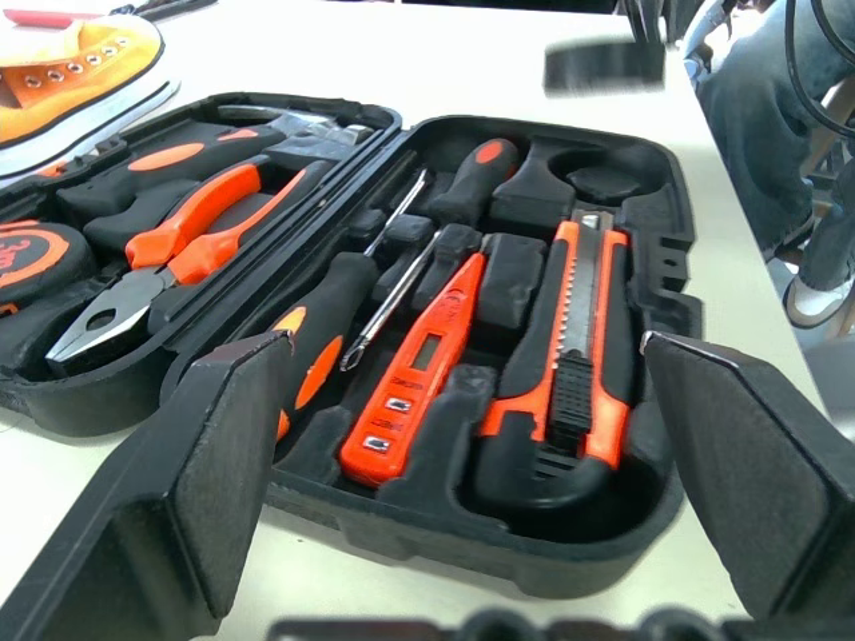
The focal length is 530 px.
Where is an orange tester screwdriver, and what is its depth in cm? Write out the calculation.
Location: (413, 374)
Edges: (396, 353), (445, 381)
Size in the image = √((445 - 396)² + (381 - 353)²) = 56 px
True size ≈ 1.8 cm
Depth = focal length × true size / size in the image = 530 × 1.8 / 56 = 17.0 cm
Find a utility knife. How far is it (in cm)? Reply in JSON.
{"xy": [575, 361], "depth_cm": 15.9}
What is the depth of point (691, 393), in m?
0.09
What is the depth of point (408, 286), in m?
0.20
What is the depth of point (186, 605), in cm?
6.4
